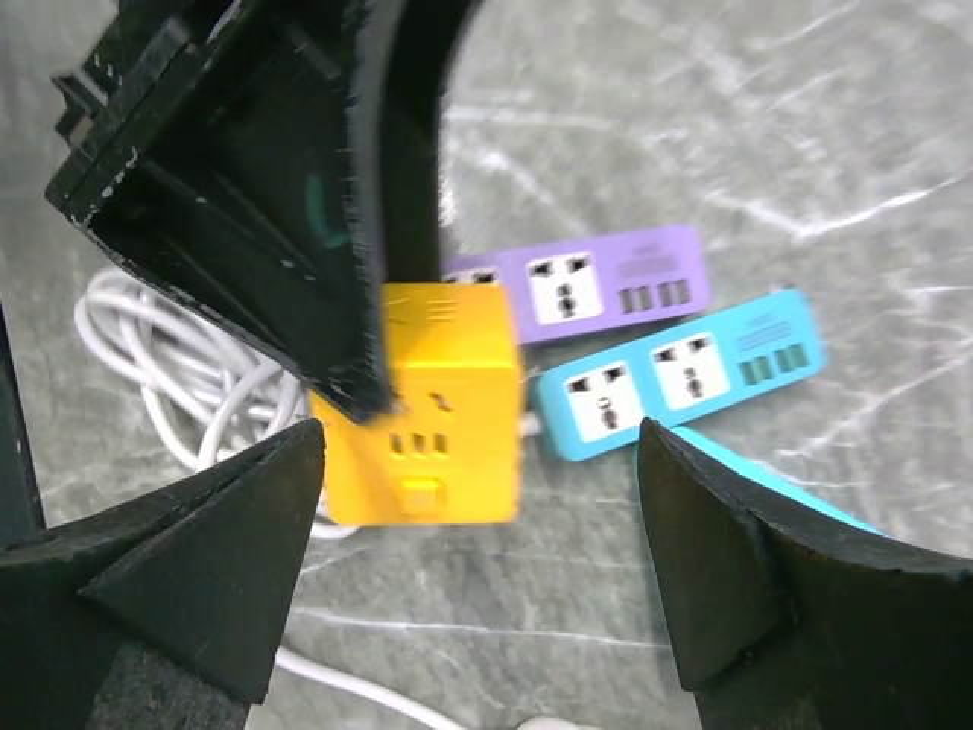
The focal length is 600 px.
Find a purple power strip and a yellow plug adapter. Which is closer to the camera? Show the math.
Purple power strip: at (616, 280), depth ≈ 31.0 cm
Yellow plug adapter: at (434, 463), depth ≈ 17.7 cm
Depths: 17.7 < 31.0
Closer to the camera: yellow plug adapter
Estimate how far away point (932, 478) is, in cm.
36.1
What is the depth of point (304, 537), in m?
0.137
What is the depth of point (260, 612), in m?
0.113
